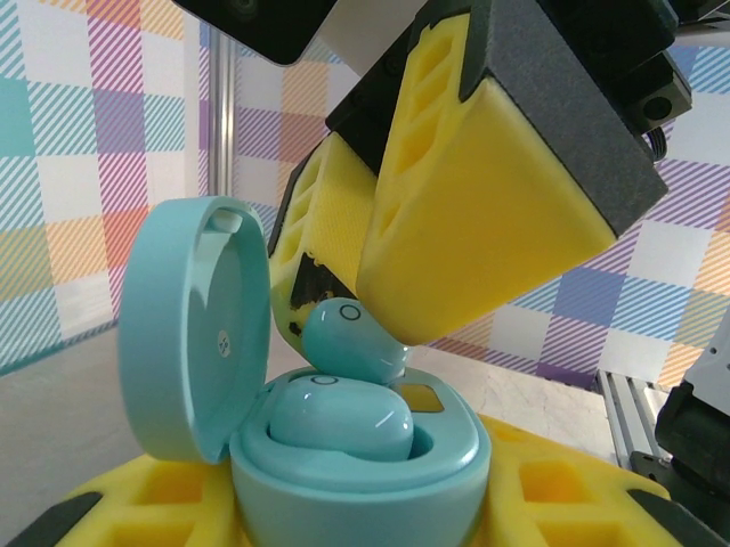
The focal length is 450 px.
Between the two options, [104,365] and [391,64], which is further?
[104,365]

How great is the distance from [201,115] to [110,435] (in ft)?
1.92

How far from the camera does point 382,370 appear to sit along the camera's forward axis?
7.7 cm

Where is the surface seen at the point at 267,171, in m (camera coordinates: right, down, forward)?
(-0.174, -0.198, 0.858)

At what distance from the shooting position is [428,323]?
7.3 centimetres

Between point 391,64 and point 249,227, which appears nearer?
point 249,227

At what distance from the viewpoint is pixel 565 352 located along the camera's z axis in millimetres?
742

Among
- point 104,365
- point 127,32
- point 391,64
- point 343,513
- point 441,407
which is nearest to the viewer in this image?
point 343,513

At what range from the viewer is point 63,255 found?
24.40 inches

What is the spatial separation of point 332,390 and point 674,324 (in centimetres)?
77.9

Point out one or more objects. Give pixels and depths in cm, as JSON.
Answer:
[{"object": "open case", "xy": [354, 479], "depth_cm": 5.1}]

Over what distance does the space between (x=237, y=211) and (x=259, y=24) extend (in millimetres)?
87

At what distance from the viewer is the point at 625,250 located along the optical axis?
670mm

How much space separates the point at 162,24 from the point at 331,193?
2.471ft

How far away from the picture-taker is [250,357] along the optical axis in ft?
0.27

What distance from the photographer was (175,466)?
0.216ft

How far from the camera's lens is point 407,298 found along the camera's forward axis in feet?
0.23

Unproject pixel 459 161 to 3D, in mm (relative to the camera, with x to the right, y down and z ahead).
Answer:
(14, -16, 64)
